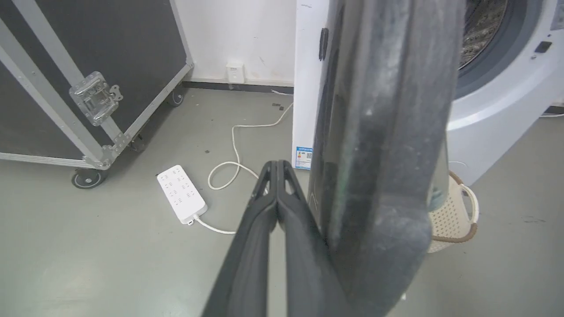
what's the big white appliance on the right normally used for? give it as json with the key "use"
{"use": "washing clothes"}

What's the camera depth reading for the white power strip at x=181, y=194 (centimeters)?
74.1 cm

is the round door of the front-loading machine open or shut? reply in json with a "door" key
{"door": "open"}

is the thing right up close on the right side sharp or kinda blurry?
it's kinda blurry, with soft edges.

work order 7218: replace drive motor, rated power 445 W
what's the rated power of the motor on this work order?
the motor is rated at 445 W.

